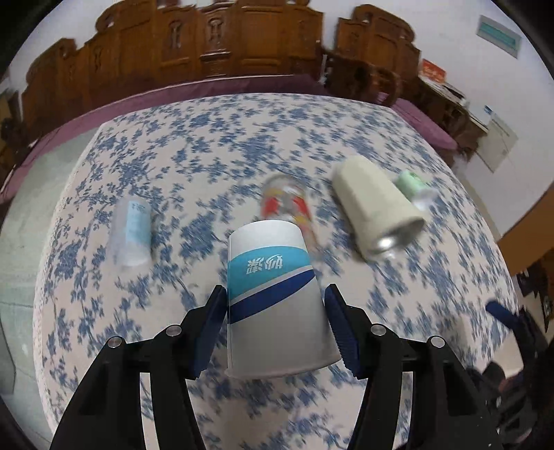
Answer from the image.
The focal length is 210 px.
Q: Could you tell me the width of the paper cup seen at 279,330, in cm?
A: About 5.1 cm, judging by the image.
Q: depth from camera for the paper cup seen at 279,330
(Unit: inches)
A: I'd estimate 3.7 in.
